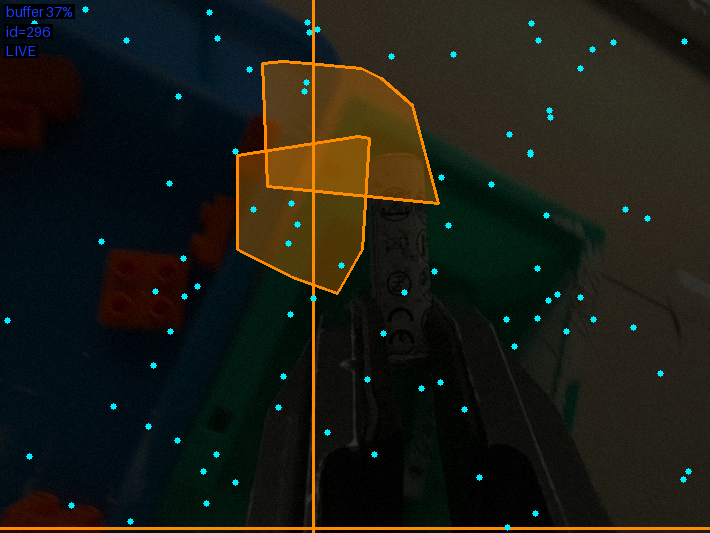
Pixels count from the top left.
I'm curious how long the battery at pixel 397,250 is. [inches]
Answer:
1.9
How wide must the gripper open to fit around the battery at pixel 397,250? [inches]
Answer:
0.5
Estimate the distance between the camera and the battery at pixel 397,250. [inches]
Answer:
3.9
